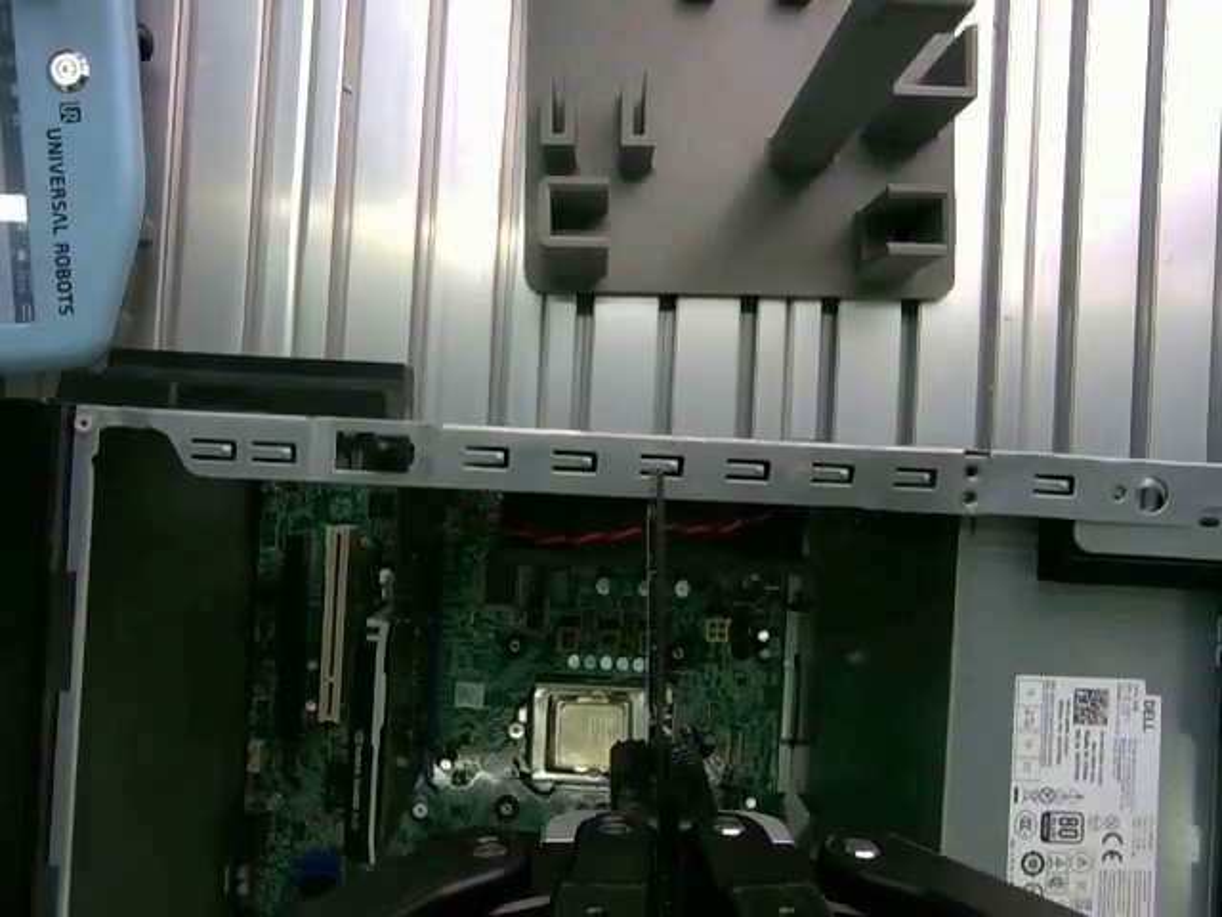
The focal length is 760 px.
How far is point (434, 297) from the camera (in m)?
0.359
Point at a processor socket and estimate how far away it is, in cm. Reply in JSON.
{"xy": [579, 721], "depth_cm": 34.4}
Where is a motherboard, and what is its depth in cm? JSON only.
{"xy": [417, 715], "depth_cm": 31.5}
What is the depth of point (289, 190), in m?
0.357
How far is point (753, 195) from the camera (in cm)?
36.0
